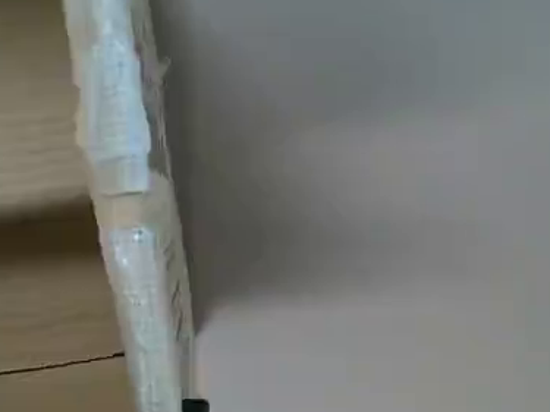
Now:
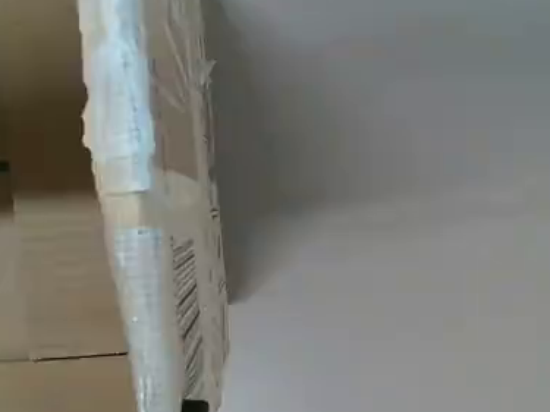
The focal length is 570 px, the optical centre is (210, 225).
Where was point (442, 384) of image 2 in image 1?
[347, 239]
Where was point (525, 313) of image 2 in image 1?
[439, 171]
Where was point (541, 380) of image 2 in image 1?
[447, 243]
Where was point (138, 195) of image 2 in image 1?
moved
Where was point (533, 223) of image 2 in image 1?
[456, 78]
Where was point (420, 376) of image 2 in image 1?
[326, 227]
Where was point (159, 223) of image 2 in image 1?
moved
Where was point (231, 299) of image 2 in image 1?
hidden
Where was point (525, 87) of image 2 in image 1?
out of view
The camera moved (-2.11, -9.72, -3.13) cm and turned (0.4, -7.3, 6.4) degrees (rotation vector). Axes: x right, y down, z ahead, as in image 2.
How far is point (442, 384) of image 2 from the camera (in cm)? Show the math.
Same point in image 1: (347, 239)
Lens distortion: small
With the camera's turn undone = (347, 239) rotated by (-0.4, 7.3, -6.4) degrees = (428, 223)
Parallax in y = 223 − 384 = -161 px
Pixels from centre = 223 − 225 = -2 px
Depth = (focal length × move down − pixels from centre × move ahead) ÷ parallax = (570 × (-9.72) − (-2) × (-3.13)) ÷ (-161) = (-5540.4 − 6.26) ÷ (-161) = -5546.66 ÷ (-161) = 34.5 cm
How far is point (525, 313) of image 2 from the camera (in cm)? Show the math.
Same point in image 1: (439, 171)
Lens distortion: small
With the camera's turn undone = (439, 171) rotated by (-0.4, 7.3, -6.4) degrees = (520, 141)
Parallax in y = 141 − 313 = -172 px
Pixels from centre = 141 − 225 = -84 px
Depth = (focal length × move down − pixels from centre × move ahead) ÷ parallax = (570 × (-9.72) − (-84) × (-3.13)) ÷ (-172) = (-5540.4 − 262.92) ÷ (-172) = -5803.32 ÷ (-172) = 33.7 cm
